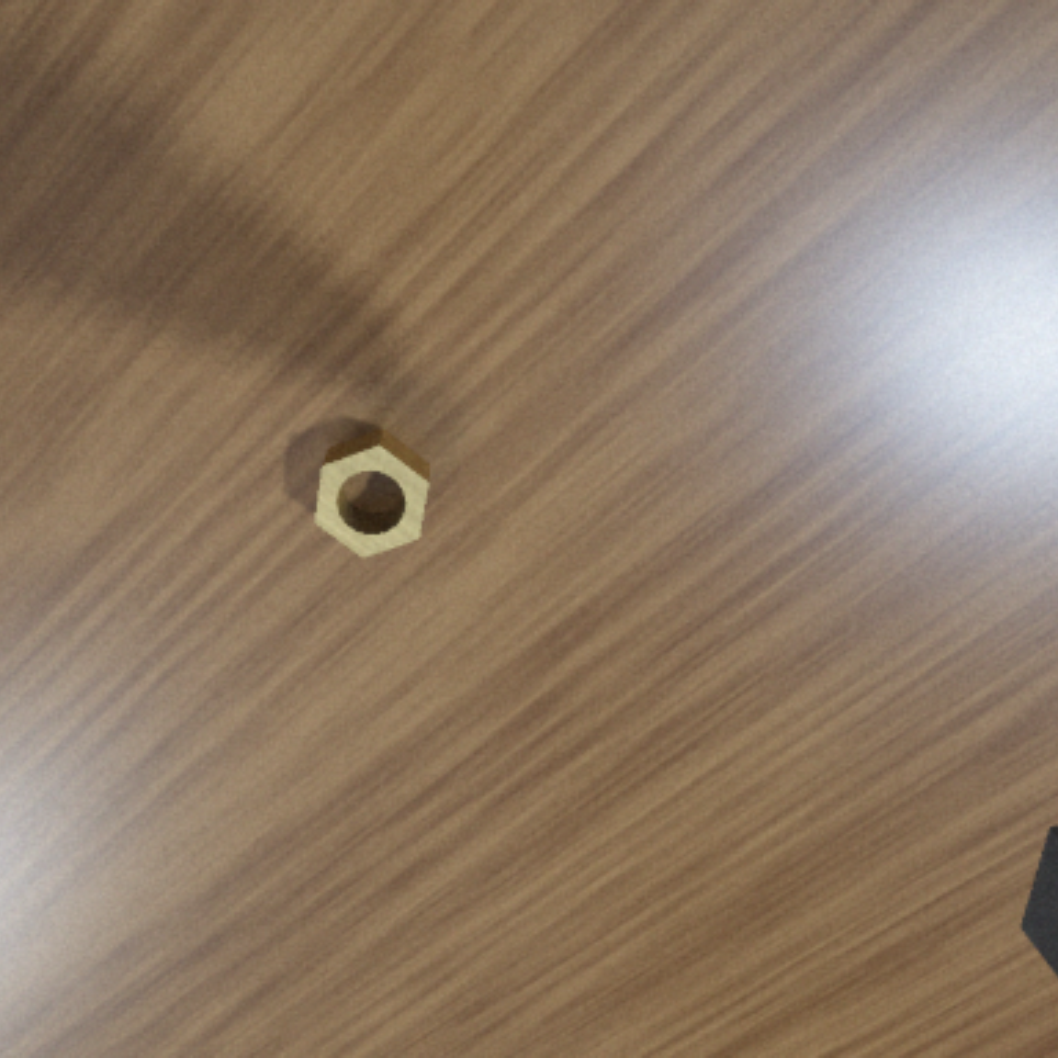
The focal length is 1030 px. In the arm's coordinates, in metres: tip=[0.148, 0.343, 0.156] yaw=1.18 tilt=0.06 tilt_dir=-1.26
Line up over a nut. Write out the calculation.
Nut: pixel (362, 522)
Spot straight below the gripper: (421, 498)
Offset right in the picture ~ -0.008 m
Offset up in the picture ~ -0.006 m
Picture right, in the arm's axes = (cos(yaw), sin(yaw)) = (cos(1.18), sin(1.18)) = (0.381, 0.925)
Picture up, in the arm's axes = (-sin(yaw), cos(yaw)) = (-0.925, 0.381)
Move = offset right * picture right + offset up * picture up = -0.008 * (0.381, 0.925) + (-0.006) * (-0.925, 0.381) = (0.003, -0.010) m
New position = tip + move = (0.148, 0.343) + (0.003, -0.010) = (0.151, 0.333) m
Distance to move = sqrt(0.003**2 + (-0.010)**2) = 0.010 m
Lined up already (within 0.02 m)? 0.010 < 0.02, so yes
